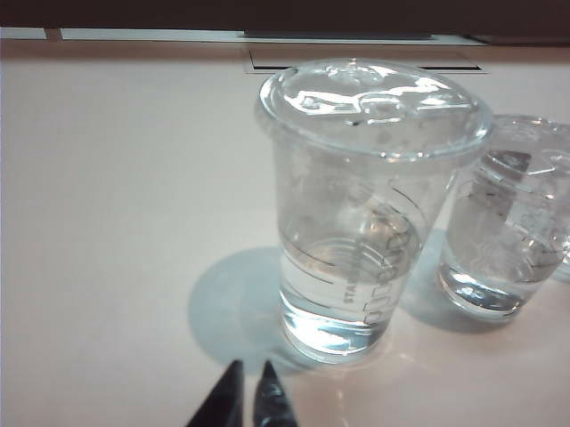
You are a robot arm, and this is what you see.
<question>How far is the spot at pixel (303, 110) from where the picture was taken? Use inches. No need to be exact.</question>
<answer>Somewhere near 6in.</answer>
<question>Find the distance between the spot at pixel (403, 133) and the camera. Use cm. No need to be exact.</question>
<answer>Maybe 15cm.</answer>
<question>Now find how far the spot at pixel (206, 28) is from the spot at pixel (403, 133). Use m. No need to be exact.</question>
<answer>I'd say 0.64m.</answer>
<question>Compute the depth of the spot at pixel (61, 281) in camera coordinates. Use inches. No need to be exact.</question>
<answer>It's 11in away.</answer>
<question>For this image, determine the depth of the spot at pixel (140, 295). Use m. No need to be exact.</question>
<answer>Roughly 0.26m from the viewpoint.</answer>
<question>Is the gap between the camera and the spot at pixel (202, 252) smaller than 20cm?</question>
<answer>no</answer>
